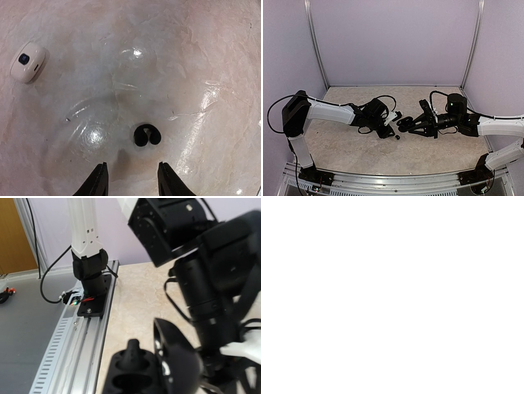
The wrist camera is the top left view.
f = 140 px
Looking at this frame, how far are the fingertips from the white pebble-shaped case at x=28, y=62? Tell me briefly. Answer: The white pebble-shaped case at x=28, y=62 is 158mm away.
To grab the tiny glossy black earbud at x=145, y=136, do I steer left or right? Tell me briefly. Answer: Looks like right.
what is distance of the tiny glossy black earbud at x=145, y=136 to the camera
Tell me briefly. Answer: Maybe 143mm.
